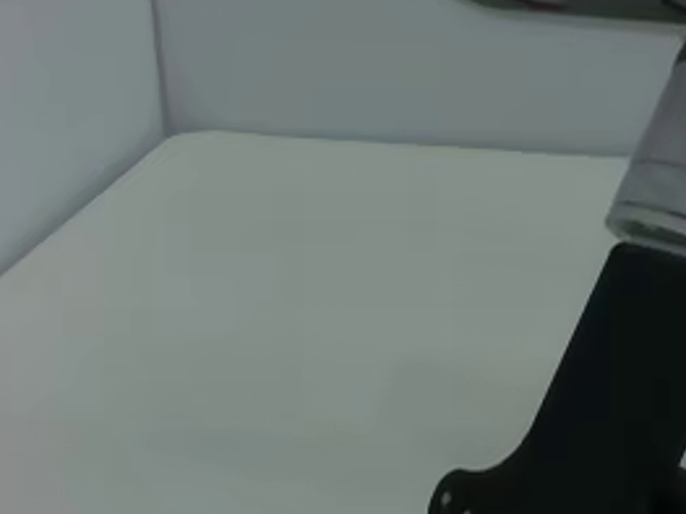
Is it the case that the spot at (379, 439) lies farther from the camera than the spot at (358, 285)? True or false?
False
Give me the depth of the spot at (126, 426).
About 64 cm
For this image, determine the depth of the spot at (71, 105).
About 83 cm
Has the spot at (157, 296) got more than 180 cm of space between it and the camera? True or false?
False
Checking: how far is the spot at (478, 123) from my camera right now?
About 92 cm
